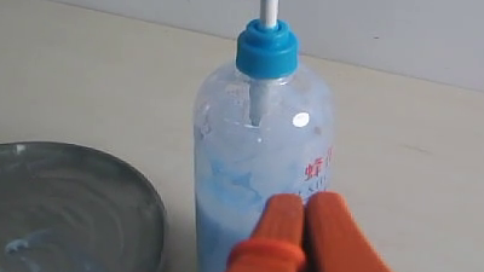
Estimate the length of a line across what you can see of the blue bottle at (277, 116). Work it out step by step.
Actual span ≈ 8.2 cm
Opposite edges: (194, 116), (332, 116)
Span in the image = 332 - 194 = 138 px
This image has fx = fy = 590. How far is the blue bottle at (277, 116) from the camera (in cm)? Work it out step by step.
Depth = focal length * actual span / span in the image = 590 * 8.2 / 138 = 35.1 cm
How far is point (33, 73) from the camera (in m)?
0.69
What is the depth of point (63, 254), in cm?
46.3
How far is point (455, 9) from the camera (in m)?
0.66
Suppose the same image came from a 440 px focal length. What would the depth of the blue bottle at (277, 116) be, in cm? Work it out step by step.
Depth = focal length * actual span / span in the image = 440 * 8.2 / 138 = 26.1 cm
